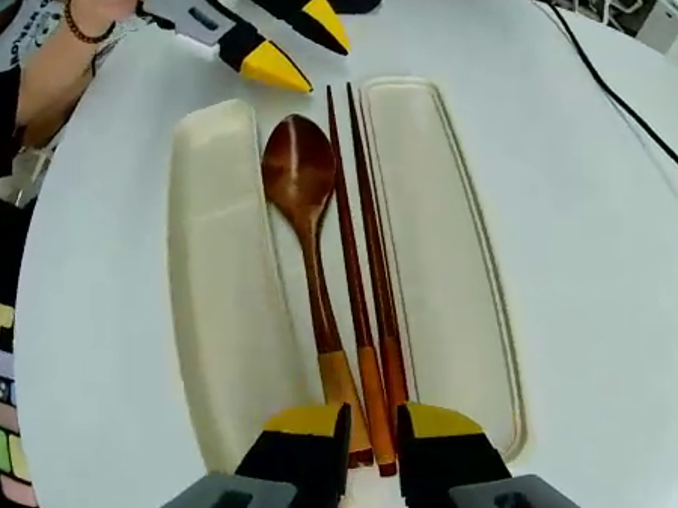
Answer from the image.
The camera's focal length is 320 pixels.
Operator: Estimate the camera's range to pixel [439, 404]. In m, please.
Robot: Around 0.129 metres
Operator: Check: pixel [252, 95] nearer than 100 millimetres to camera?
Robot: No
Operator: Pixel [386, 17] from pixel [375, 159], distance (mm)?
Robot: Around 189 millimetres
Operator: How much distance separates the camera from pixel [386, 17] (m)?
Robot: Around 0.244 metres
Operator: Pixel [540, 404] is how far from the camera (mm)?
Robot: Around 123 millimetres
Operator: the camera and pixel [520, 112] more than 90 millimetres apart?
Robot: Yes
